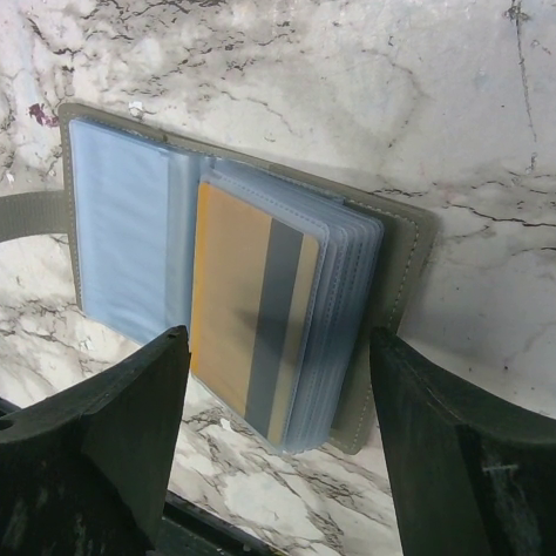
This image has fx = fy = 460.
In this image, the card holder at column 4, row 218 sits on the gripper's left.
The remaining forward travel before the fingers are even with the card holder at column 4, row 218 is 7cm.
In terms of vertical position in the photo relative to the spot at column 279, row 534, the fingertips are further up.
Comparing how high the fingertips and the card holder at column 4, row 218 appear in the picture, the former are lower.
